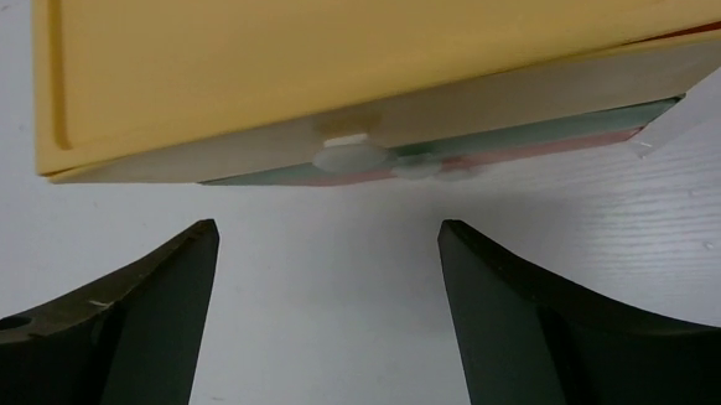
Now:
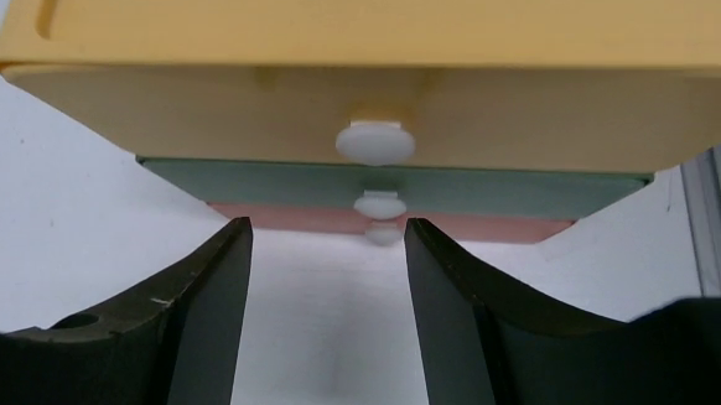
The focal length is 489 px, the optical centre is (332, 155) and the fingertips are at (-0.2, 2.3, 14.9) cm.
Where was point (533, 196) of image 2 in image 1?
[566, 129]
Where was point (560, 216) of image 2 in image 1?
[619, 129]
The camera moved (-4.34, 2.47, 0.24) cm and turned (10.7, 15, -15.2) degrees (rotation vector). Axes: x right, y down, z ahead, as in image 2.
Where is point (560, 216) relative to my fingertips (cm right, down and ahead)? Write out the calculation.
In image 1: (619, 129)
Lens distortion: small
Corrected for the turn = (619, 129) rotated by (-10.7, -15, 15.2) degrees = (457, 272)
Parallax in x = 457 - 560 = -103 px
Pixels from centre = 457 - 332 = 125 px
Depth = (focal length * move right - pixels from centre * move ahead) / parallax = (489 * (-4.34) - 125 * 0.24) / (-103) = (-2122.26 - 30) / (-103) = -2152.26 / (-103) = 20.9 cm
Right of the camera = (x - centre x) * depth / focal length = (560 - 332) * 20.9 / 489 = 9.7 cm
Down from the camera = (y - centre y) * depth / focal length = (216 - 155) * 20.9 / 489 = 2.6 cm
Offset = (right, down, depth) - fingertips = (9.7, 2.6, 20.9) - (-0.2, 2.3, 14.9) = (9.9, 0.3, 6.0) cm
Would the fingertips close on that exact spot? no
